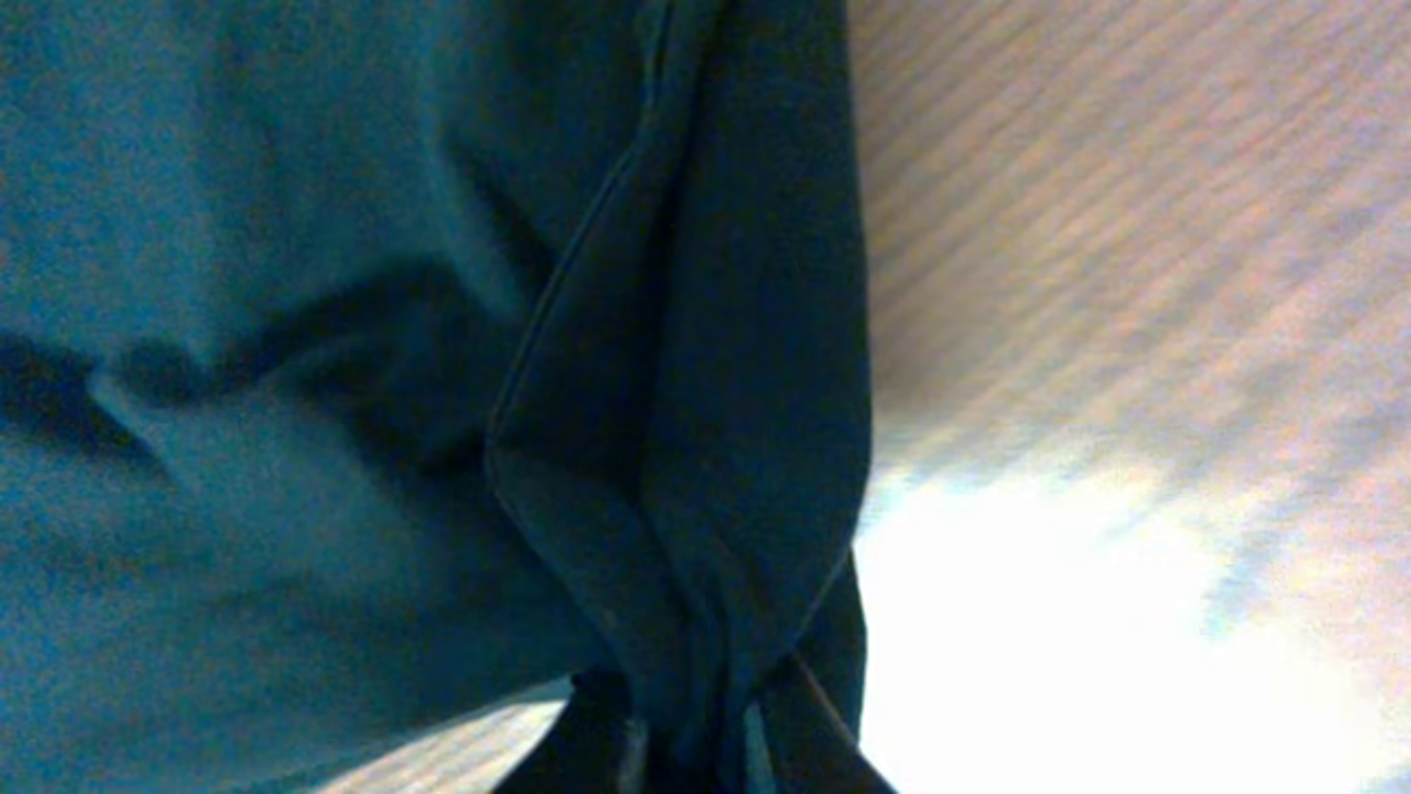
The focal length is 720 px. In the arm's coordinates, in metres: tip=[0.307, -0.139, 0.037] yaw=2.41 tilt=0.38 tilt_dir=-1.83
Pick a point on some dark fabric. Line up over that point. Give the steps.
Dark fabric: pixel (433, 338)
Where the gripper would land: (743, 546)
Gap right in the image ≈ -0.067 m
Gap up in the image ≈ 0.040 m
Image right, in the arm's axes = (cos(yaw), sin(yaw)) = (cos(2.41), sin(2.41)) = (-0.744, 0.668)
Image up, in the arm's axes = (-sin(yaw), cos(yaw)) = (-0.668, -0.744)
Move = gap right × image right + gap up × image up = -0.067 × (-0.744, 0.668) + 0.040 × (-0.668, -0.744) = (0.023, -0.075) m
Goal = tip + move = (0.307, -0.139) + (0.023, -0.075) = (0.330, -0.214) m
Length of the move = √(0.023² + (-0.075)²) = 0.078 m
Lined up before the move (within 0.02 m)? 0.078 ≥ 0.02, so no
